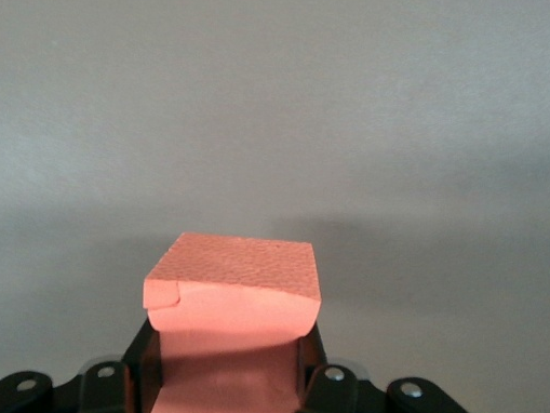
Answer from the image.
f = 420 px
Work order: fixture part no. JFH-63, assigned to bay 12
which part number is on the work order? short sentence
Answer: The part number is JFH-63.
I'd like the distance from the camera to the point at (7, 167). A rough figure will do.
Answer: ~285 millimeters
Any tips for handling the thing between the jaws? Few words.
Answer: Grip its sides evenly, don't squeeze hard
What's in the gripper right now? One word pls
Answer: Block
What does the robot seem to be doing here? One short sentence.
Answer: It seems to be holding a block over a plain grey surface, maybe to move or place it.
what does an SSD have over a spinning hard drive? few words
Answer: Faster access, no moving parts
